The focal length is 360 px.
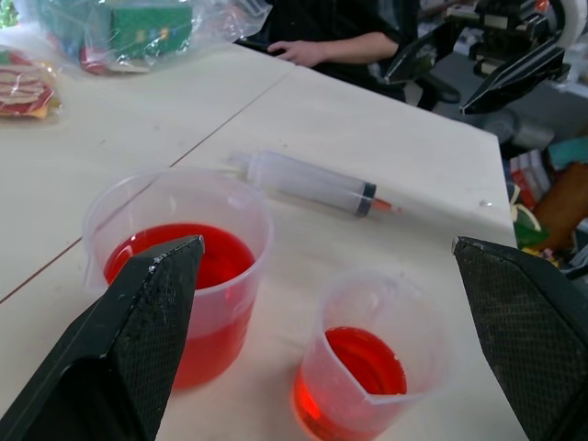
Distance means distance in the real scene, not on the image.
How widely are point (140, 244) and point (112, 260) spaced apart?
22mm

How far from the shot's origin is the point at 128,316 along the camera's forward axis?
61 mm

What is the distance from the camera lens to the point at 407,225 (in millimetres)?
379

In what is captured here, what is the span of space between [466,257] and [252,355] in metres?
0.182

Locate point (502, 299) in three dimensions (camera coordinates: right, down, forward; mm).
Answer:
(45, 17, 78)

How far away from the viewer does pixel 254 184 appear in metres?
0.371

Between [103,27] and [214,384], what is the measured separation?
0.441 m

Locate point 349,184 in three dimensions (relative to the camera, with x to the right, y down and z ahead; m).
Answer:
(0.056, -0.038, 0.370)

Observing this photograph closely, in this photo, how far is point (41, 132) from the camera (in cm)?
36.1

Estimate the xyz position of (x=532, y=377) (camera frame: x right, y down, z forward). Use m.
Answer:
(0.046, 0.030, 0.069)

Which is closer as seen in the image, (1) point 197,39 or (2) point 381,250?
(2) point 381,250

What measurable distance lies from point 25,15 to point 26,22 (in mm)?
10

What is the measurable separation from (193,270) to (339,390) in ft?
0.385

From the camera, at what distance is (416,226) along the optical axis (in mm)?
381

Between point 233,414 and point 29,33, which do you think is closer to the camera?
point 233,414

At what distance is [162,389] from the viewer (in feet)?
0.236

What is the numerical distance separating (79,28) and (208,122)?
20.3 centimetres

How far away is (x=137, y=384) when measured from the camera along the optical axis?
6.2 centimetres

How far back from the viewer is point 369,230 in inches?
14.10

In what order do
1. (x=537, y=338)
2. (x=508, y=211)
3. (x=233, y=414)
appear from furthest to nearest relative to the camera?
(x=508, y=211)
(x=233, y=414)
(x=537, y=338)

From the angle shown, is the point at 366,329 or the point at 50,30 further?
the point at 50,30

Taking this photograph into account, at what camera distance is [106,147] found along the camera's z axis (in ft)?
1.205

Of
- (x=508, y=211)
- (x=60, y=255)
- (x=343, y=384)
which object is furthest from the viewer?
(x=508, y=211)
